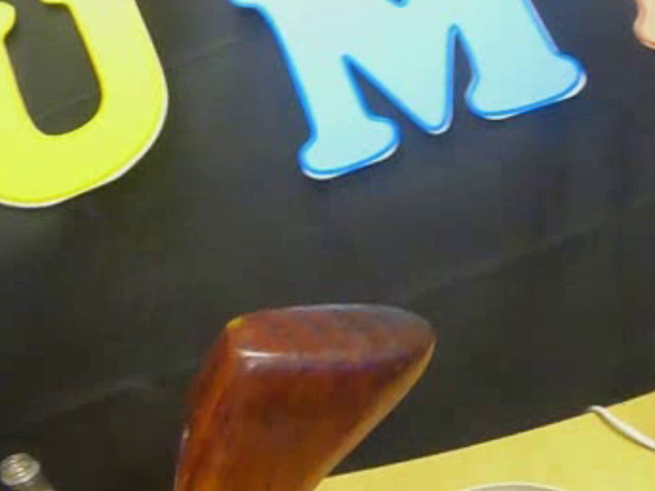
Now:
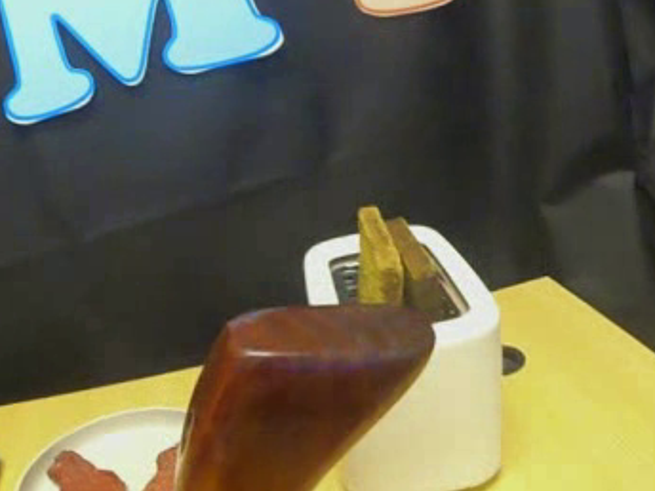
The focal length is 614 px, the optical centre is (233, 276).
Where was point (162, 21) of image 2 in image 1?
[462, 62]
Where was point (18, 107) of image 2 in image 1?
[315, 159]
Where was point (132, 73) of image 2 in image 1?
[437, 120]
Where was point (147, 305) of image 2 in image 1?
[459, 366]
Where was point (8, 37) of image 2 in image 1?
[296, 81]
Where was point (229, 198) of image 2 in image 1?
[544, 250]
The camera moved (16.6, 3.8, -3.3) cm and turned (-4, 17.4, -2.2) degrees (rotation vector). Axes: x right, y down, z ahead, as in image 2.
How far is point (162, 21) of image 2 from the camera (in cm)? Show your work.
Match in image 1: (462, 62)
Lens distortion: too large to triangulate
Estimated depth ≈ 71.6 cm
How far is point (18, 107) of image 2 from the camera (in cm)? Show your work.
Match in image 1: (315, 159)
Lens distortion: too large to triangulate
Estimated depth ≈ 72.3 cm
